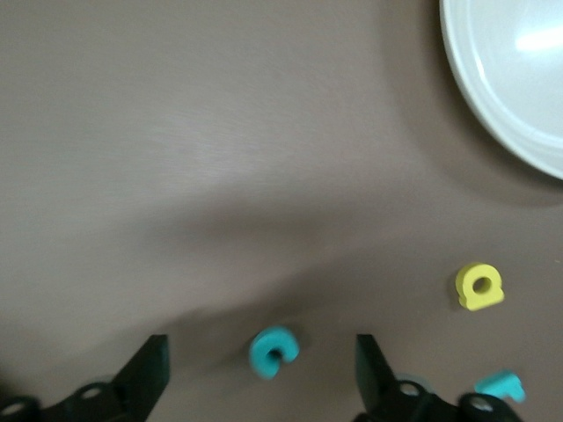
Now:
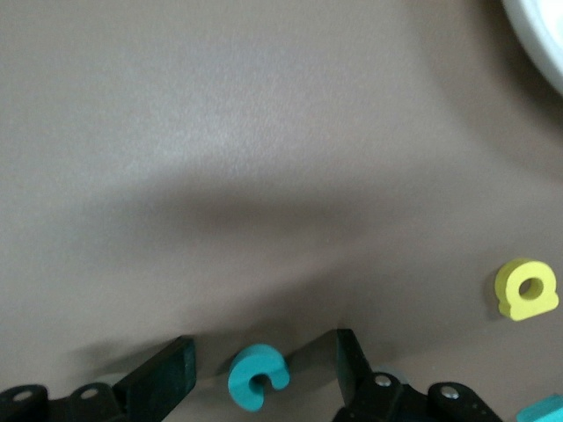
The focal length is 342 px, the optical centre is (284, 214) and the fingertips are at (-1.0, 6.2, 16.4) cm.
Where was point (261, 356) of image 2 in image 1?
[276, 335]
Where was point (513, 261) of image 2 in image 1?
[468, 264]
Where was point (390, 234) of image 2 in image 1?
[374, 243]
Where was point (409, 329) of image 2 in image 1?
[390, 316]
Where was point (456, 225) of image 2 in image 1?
[425, 236]
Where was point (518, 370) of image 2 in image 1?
[475, 349]
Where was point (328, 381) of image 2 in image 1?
[331, 353]
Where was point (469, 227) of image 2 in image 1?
[434, 238]
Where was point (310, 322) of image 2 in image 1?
[312, 309]
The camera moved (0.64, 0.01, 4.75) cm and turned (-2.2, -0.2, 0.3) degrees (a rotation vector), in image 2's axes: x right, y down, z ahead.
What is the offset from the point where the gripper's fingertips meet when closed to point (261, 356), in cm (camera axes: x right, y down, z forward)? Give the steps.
In image 1: (276, 335)
Lens distortion: small
With the camera's turn undone = (276, 335) rotated by (2.2, 0.2, -0.3) degrees = (278, 320)
Disparity in y = 320 − 356 = -36 px
Pixels from centre = 320 − 214 = 106 px
Depth = (focal length × move down − pixels from centre × move ahead) / disparity = (342 × 0.01 − 106 × 4.75) / (-36) = (3.42 − 503.5) / (-36) = -500.08 / (-36) = 13.9 cm
Right of the camera = (x − centre x) × depth / focal length = (261 − 284) × 13.9 / 342 = -0.9 cm
Down from the camera = (y − centre y) × depth / focal length = (356 − 214) × 13.9 / 342 = 5.8 cm
Offset = (right, down, depth) − fingertips = (-0.9, 5.8, 13.9) − (-1.0, 6.2, 16.4) = (0.1, -0.4, -2.5) cm
Between the fingers? yes
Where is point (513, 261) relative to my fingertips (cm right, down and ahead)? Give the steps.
In image 1: (468, 264)
Lens distortion: small
With the camera's turn undone = (468, 264) rotated by (2.2, 0.2, -0.3) degrees = (469, 250)
Disparity in x = 469 − 513 = -44 px
Pixels from centre = 469 − 284 = 185 px
Depth = (focal length × move right − pixels from centre × move ahead) / disparity = (342 × 0.64 − 185 × 4.75) / (-44) = (218.88 − 878.75) / (-44) = -659.87 / (-44) = 15.0 cm
Right of the camera ≈ 10.2 cm
Down from the camera ≈ 2.1 cm
Offset = (right, down, depth) − fingertips = (10.2, 2.1, 15.0) − (-1.0, 6.2, 16.4) = (11.2, -4.1, -1.4) cm
Between the fingers? no
